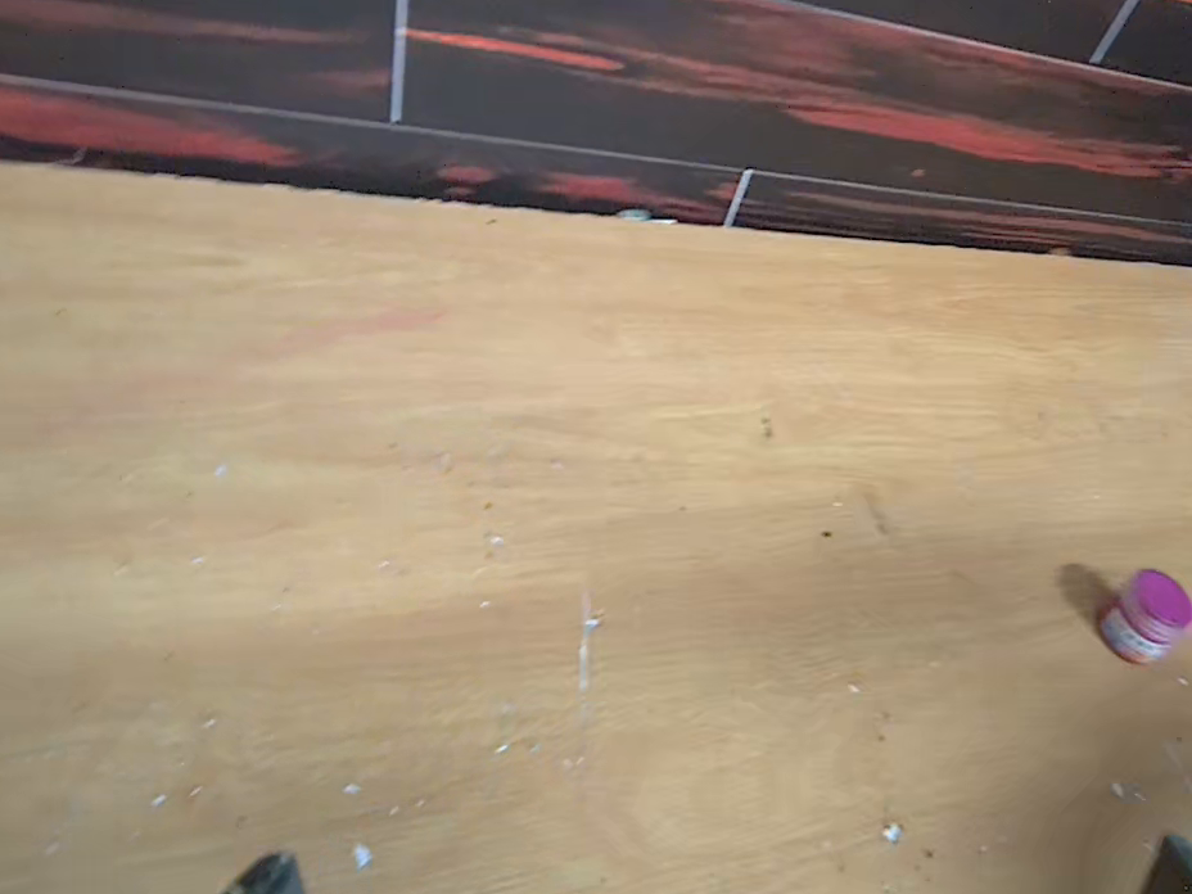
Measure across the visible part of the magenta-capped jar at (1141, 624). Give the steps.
Physical span ≈ 4.4 cm
Opposite edges: (1113, 653), (1180, 586)
Apparent span = sqrt((1180 - 1113)^2 + (653 - 586)^2) = 95 px
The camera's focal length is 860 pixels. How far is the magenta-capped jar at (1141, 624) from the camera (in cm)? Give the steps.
Depth = focal length * physical span / apparent span = 860 * 4.4 / 95 = 39.8 cm
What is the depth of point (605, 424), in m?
0.430
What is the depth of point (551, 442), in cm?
41.0
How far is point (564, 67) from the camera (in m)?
0.488
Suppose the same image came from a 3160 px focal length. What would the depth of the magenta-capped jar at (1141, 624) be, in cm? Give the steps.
Depth = focal length * physical span / apparent span = 3160 * 4.4 / 95 = 146.4 cm
